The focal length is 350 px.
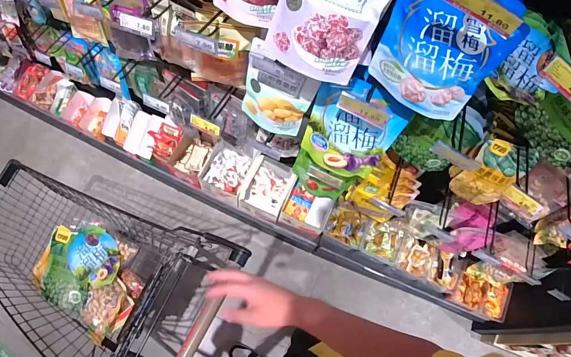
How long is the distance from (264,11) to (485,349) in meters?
1.744

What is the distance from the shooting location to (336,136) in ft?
2.498

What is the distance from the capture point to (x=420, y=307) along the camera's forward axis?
145.2cm

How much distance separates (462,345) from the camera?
1381mm

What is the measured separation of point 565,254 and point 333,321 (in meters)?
1.116

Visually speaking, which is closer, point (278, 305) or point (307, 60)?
point (278, 305)

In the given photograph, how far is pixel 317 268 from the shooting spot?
1.430m

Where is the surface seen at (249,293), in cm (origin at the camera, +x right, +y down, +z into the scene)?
(-5.1, 16.3, 47.5)

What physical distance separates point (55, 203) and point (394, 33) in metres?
1.120

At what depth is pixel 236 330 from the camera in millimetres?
1305

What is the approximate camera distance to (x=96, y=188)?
4.805ft

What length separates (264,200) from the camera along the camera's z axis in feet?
4.386

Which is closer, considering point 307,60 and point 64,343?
point 307,60

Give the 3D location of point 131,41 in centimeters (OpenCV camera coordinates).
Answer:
(-41.8, -38.0, 83.0)

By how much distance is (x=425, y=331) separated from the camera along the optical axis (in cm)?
133.5

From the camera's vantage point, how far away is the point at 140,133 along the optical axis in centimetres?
135.0

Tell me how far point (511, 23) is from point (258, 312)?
1.679ft

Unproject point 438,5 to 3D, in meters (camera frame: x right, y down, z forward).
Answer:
(0.225, -0.257, 0.428)

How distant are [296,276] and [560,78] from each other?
1274 millimetres

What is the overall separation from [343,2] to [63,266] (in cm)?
101.0

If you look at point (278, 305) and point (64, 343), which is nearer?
point (278, 305)
